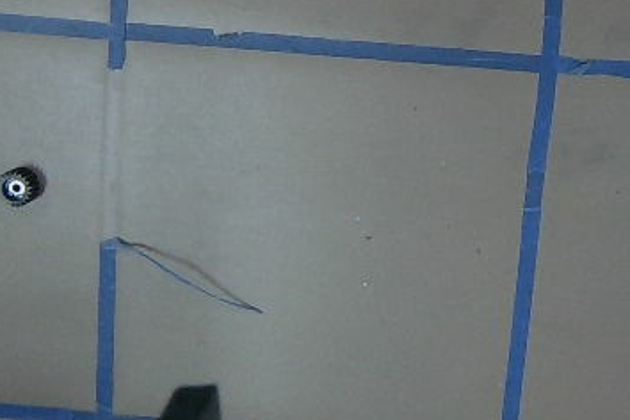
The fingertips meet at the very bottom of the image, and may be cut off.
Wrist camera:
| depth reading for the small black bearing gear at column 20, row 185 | 0.48 m |
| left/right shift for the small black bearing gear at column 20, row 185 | left 0.24 m |
